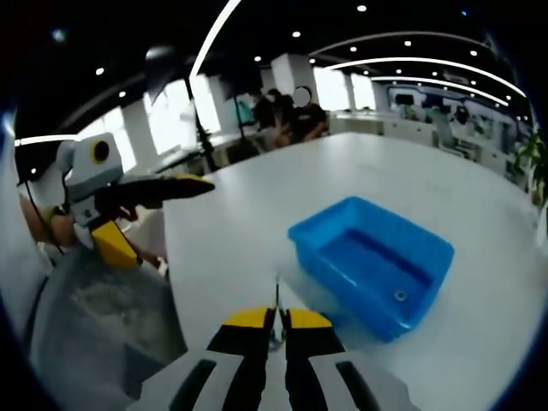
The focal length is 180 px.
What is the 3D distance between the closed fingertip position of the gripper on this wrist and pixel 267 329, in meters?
0.050

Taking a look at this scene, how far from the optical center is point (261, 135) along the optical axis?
7.043ft

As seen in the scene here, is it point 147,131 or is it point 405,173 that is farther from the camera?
point 147,131

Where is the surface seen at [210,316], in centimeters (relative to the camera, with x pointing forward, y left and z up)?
(18.5, 7.9, -11.7)

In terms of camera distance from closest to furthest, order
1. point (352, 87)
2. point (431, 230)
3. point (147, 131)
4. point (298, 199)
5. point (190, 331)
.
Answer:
point (190, 331), point (431, 230), point (298, 199), point (147, 131), point (352, 87)

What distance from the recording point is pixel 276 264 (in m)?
0.243

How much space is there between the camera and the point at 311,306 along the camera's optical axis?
0.586 ft

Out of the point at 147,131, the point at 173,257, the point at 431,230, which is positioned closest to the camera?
the point at 431,230

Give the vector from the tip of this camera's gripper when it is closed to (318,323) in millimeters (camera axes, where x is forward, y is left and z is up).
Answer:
(-46, -18, 9)

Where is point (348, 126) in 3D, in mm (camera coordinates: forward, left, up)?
(2681, -1265, 1614)

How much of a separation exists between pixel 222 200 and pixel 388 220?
0.386 metres

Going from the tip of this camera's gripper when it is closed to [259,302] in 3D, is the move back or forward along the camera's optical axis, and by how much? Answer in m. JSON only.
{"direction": "forward", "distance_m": 0.070}

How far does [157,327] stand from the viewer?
165mm

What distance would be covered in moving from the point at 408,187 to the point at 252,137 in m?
2.082

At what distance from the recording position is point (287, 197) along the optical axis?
1.326 ft

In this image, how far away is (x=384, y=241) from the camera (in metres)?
0.215

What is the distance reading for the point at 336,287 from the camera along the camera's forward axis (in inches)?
6.68

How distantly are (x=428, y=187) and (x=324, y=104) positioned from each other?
16.408 ft

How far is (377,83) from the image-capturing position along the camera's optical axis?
3961 mm

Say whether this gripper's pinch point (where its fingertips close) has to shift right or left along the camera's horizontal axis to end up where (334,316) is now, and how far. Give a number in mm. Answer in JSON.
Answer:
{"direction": "right", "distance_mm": 56}

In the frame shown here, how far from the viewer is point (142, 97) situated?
8.172ft

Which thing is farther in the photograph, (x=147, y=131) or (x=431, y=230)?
(x=147, y=131)

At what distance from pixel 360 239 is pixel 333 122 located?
3087 millimetres

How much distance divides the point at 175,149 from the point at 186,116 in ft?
11.340

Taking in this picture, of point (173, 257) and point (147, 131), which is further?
point (147, 131)

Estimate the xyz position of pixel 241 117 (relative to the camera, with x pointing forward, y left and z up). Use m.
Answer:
(1.716, 0.380, 1.093)

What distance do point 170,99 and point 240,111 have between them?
2.743 metres
